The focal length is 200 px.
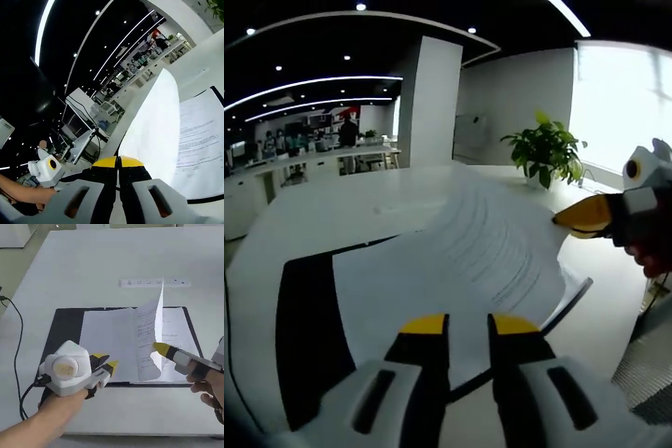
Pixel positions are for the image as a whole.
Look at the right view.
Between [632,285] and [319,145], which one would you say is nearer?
[632,285]

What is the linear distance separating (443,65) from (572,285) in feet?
10.519

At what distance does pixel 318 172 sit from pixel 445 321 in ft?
7.766

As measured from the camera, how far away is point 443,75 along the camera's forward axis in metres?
2.342

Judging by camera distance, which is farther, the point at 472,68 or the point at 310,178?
the point at 472,68

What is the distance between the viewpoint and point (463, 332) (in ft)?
0.656

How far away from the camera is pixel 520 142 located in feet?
2.737

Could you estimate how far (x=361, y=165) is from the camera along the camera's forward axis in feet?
12.738

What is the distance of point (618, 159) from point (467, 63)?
3397mm

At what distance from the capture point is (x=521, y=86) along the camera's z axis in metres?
2.335

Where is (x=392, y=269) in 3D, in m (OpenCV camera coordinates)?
(-0.090, 0.072, 0.301)

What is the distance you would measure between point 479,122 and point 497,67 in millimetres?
1172

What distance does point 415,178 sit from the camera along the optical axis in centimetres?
86.6

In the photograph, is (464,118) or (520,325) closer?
(520,325)

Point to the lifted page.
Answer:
[486, 243]

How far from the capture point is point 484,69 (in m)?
2.861

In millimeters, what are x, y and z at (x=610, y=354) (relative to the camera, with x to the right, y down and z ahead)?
(199, 169, 142)

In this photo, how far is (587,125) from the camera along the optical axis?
1715mm
